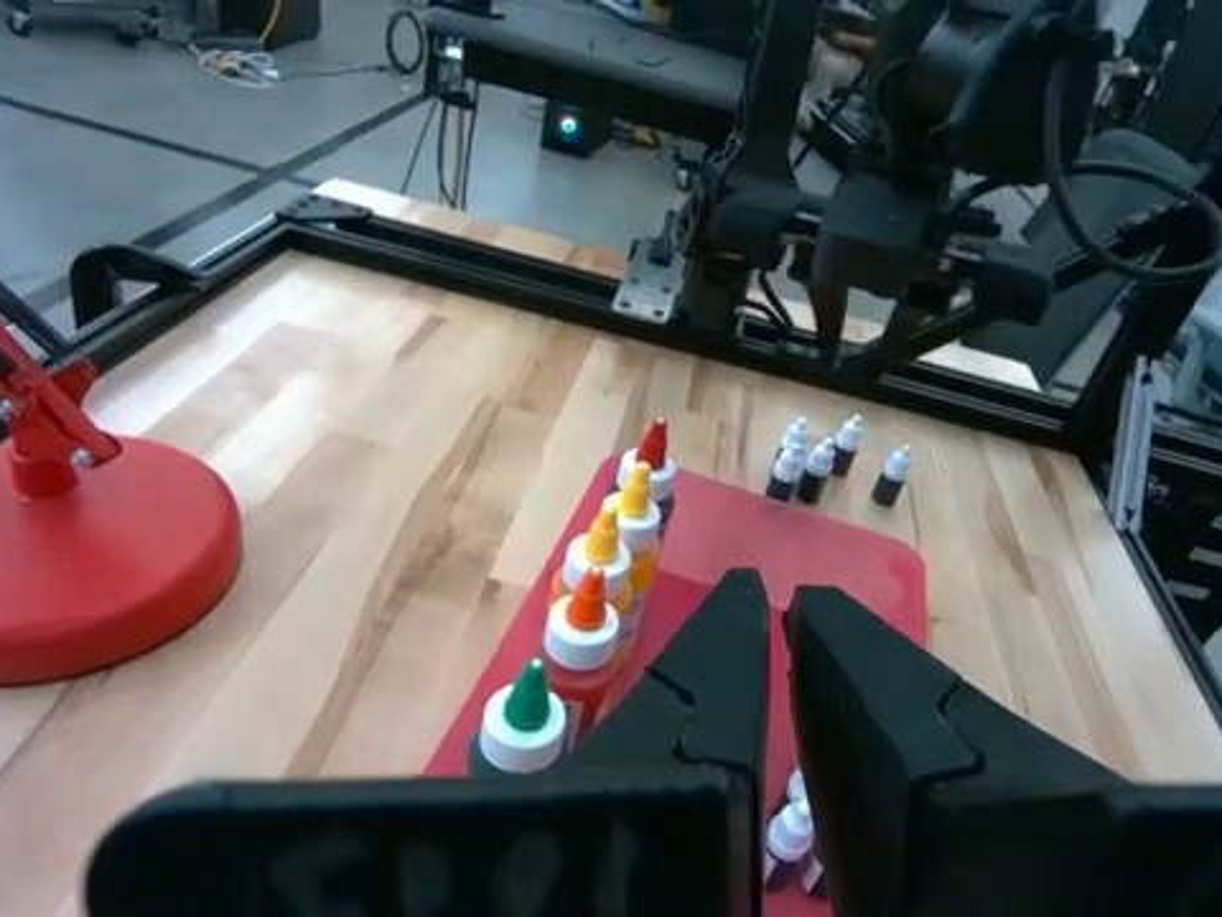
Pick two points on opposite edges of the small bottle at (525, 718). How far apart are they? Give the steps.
Physical size ≈ 2.7 cm
Opposite edges: (482, 718), (566, 718)
Apparent size = 566 − 482 = 84 px
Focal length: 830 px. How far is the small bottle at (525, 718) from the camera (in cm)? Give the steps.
Depth = focal length × physical size ÷ apparent size = 830 × 2.7 ÷ 84 = 26.7 cm
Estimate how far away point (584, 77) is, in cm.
100.8
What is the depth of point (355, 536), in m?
0.451
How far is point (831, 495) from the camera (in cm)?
60.4
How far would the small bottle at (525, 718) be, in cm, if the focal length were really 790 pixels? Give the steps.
Depth = focal length × physical size ÷ apparent size = 790 × 2.7 ÷ 84 = 25.4 cm
